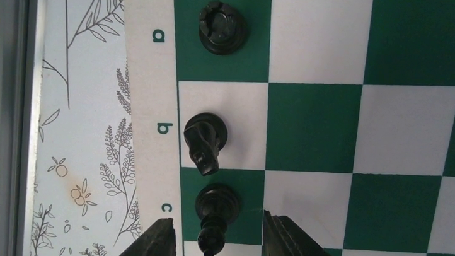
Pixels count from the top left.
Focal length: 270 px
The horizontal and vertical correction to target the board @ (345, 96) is 48 mm right and 40 mm up.
